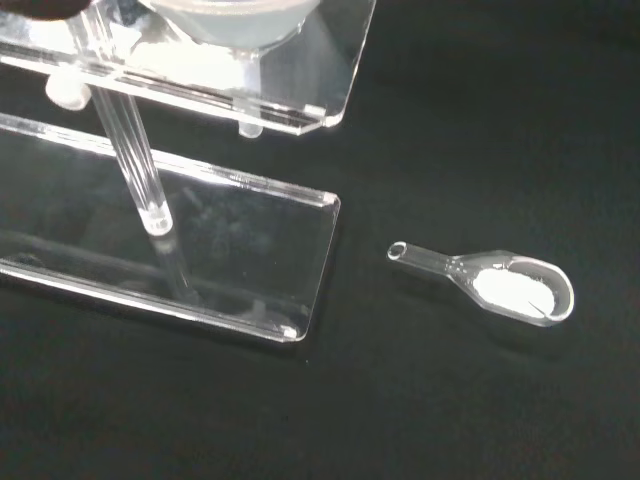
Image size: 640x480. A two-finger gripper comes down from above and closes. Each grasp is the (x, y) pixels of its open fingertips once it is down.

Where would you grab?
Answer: [[487, 311], [504, 248]]

